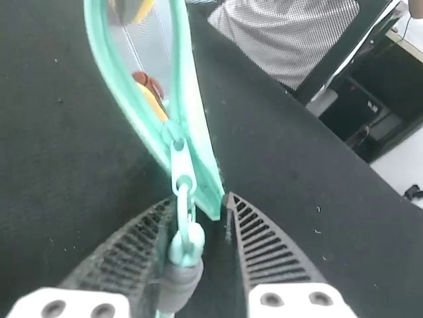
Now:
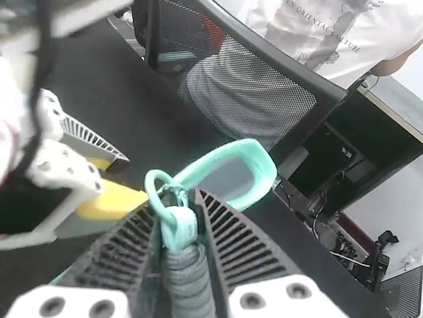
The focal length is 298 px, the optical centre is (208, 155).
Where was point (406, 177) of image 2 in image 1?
out of view
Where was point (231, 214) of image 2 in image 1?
on the gripper
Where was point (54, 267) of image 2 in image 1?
[99, 152]
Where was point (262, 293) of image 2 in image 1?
on the gripper
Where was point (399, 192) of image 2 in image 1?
out of view
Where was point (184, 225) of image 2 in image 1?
moved
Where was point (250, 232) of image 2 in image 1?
on the gripper
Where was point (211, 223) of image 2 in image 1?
on the gripper
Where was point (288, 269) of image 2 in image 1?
on the gripper
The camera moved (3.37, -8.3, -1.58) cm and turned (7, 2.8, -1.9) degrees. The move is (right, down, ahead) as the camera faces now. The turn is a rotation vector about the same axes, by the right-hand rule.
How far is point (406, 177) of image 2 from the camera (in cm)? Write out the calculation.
Same point in image 1: out of view, so can't triangulate
Depth by eye ≈ 155.6 cm
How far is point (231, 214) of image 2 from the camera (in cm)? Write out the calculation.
Same point in image 1: it moves with the camera, so can't triangulate
Depth by eye ≈ 11.2 cm
